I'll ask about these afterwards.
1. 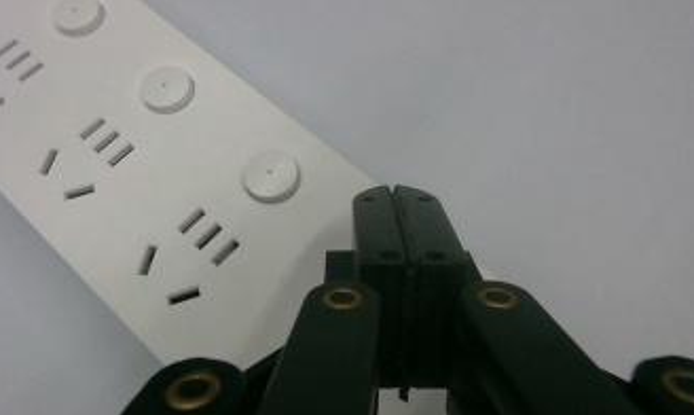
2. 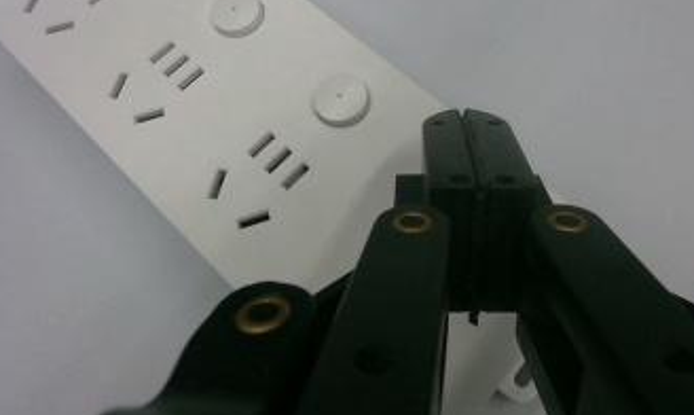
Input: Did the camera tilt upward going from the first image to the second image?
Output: no
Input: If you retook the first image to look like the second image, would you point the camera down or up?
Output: down
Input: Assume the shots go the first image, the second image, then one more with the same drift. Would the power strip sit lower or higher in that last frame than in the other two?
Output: higher
